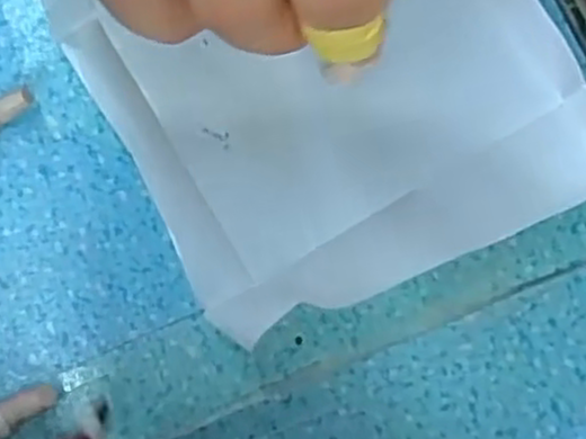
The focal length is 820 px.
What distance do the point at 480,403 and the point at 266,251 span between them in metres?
0.064

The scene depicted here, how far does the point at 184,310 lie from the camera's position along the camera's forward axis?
20.6cm

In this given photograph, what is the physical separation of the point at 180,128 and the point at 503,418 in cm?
10.7

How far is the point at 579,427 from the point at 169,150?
12.2cm

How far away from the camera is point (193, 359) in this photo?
8.07 inches

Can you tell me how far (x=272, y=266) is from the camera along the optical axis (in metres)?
0.210

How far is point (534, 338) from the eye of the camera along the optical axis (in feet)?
0.730

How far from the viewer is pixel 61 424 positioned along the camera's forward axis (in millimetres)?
196

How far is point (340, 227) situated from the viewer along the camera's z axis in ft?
0.708

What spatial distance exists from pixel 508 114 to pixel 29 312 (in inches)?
5.25

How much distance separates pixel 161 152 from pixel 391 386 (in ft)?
0.267

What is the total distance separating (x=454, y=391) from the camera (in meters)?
0.217

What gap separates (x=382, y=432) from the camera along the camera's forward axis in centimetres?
21.2

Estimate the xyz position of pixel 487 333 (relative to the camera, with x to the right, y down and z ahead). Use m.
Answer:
(0.047, 0.028, 0.220)

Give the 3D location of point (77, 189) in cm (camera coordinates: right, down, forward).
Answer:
(-5.5, -0.7, 20.4)

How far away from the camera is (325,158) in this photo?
219mm

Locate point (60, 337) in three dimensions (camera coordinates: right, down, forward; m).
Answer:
(-0.058, 0.029, 0.199)

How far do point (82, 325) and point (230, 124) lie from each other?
64 millimetres
